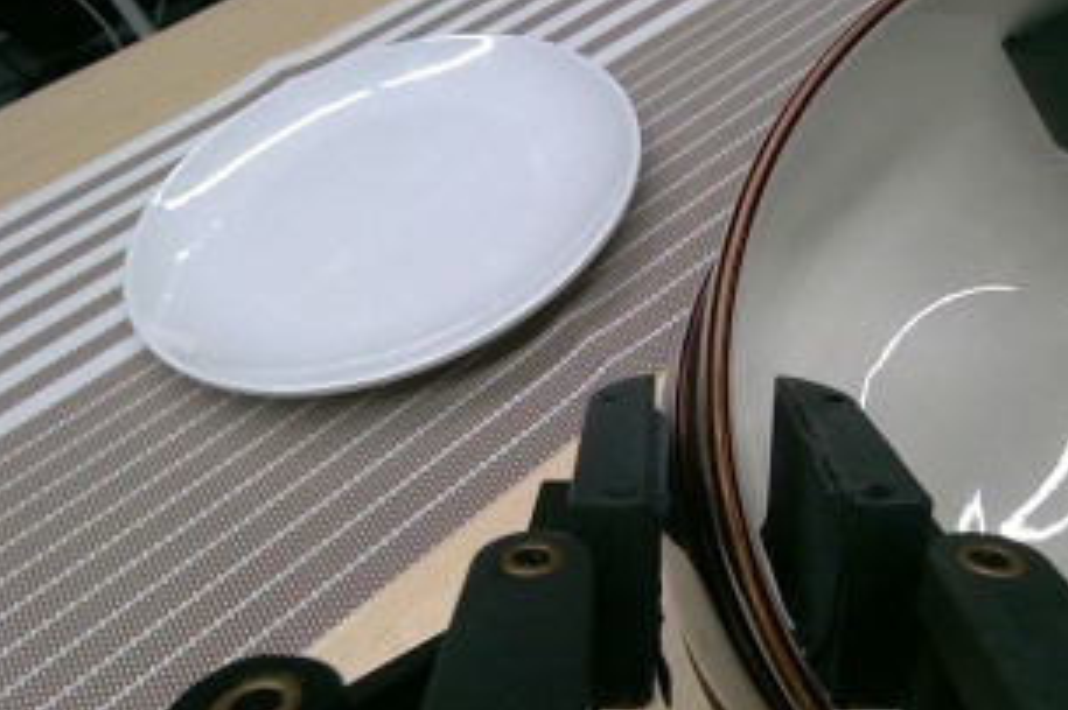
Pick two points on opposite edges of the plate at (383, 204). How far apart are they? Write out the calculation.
True size ≈ 19.8 cm
Edges: (131, 321), (630, 107)
Size in pixels = sqrt((630 - 131)^2 + (321 - 107)^2) = 543 px
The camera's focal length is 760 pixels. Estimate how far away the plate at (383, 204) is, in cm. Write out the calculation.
Distance from the camera = focal length * true size / size in pixels = 760 * 19.8 / 543 = 27.7 cm
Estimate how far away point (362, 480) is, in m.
0.234
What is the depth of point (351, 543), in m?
0.223
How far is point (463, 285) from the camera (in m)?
0.270
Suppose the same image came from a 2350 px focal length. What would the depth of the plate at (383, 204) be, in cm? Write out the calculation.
Distance from the camera = focal length * true size / size in pixels = 2350 * 19.8 / 543 = 85.7 cm
